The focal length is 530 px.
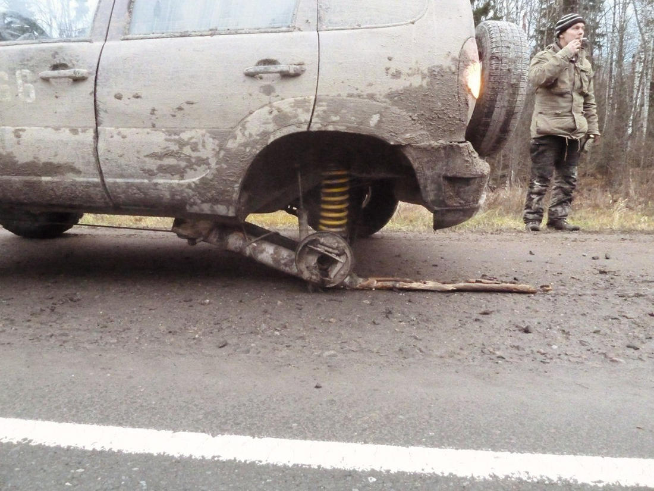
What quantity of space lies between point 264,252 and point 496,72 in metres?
1.76

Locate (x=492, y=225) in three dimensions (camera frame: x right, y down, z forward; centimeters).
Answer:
(194, -24, 622)

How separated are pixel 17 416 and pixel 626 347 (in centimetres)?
279

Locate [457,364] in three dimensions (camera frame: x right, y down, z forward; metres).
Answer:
(0.62, 0.57, 2.52)

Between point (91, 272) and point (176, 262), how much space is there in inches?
24.9

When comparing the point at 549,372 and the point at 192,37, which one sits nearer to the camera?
the point at 549,372

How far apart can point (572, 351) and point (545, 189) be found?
3.66 m

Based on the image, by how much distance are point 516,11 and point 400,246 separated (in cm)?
1585

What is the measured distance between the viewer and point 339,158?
3311 mm

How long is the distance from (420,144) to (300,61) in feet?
2.63

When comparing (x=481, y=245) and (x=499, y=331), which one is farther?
(x=481, y=245)

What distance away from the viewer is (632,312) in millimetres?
3170

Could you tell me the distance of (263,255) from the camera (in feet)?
11.1

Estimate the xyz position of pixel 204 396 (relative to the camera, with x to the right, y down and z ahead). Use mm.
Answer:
(-507, 621, 2188)

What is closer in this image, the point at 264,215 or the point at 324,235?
the point at 324,235

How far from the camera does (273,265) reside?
134 inches

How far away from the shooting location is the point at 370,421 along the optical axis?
6.55ft

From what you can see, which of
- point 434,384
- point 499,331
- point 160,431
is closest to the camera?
point 160,431

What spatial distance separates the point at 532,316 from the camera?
311cm

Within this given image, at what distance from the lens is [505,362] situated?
254cm

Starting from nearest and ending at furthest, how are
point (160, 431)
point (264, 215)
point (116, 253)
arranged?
point (160, 431), point (116, 253), point (264, 215)

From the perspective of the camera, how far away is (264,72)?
114 inches

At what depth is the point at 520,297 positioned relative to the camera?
3443mm
